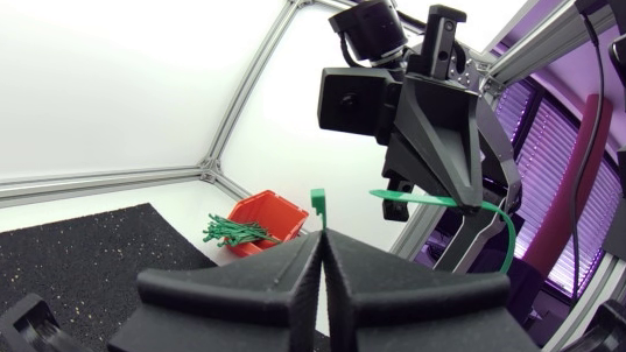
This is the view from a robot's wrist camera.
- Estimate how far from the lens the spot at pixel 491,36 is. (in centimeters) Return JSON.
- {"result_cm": 50.0}
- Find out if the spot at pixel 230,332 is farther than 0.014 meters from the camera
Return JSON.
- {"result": true}
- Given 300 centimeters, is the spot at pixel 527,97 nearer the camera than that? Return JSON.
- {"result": true}
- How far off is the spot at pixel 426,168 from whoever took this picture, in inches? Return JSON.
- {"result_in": 4.9}
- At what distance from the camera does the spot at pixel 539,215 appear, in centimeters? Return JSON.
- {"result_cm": 197.1}
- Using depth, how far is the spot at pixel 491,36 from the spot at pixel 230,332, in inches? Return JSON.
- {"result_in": 30.2}
